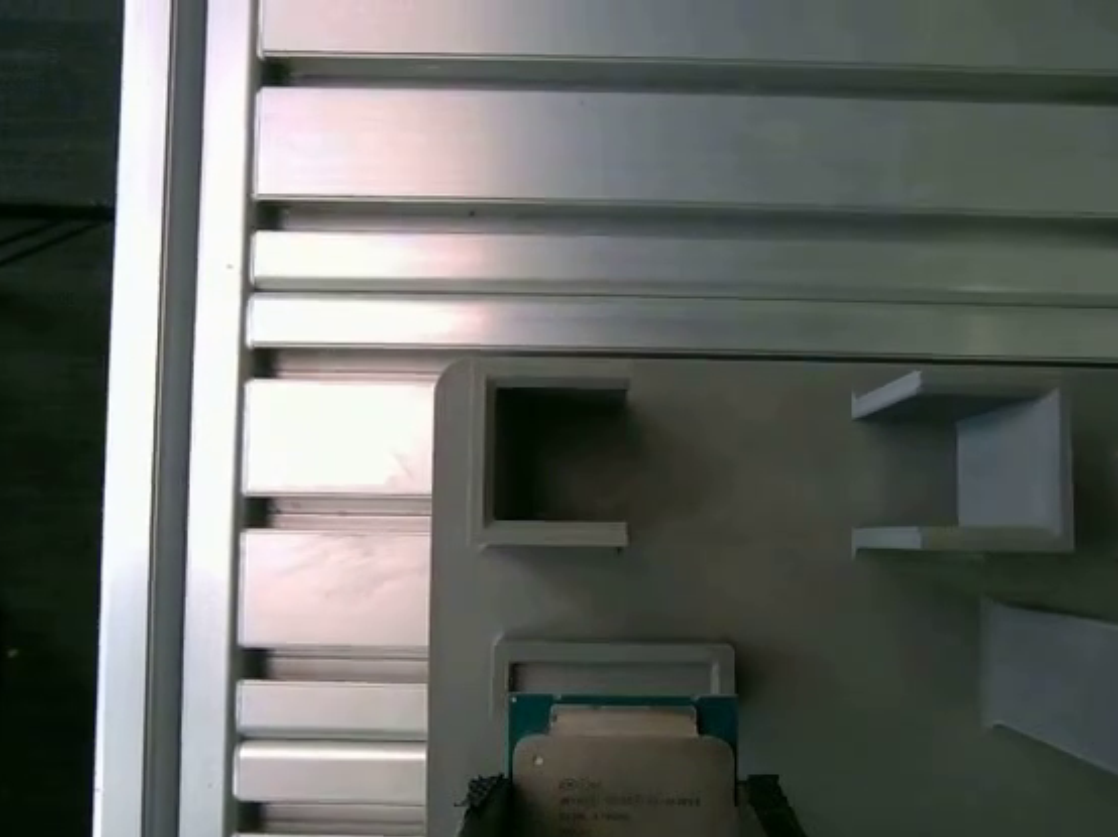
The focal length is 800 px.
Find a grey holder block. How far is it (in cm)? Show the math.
Location: (1010, 442)
Opposite edges: (962, 378), (962, 551)
Apparent size = 551 − 378 = 173 px
Physical size ≈ 3.7 cm
Depth = focal length × physical size / apparent size = 800 × 3.7 / 173 = 17.1 cm
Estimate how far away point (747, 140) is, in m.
0.215
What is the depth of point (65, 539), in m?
1.035
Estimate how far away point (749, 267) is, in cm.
21.5
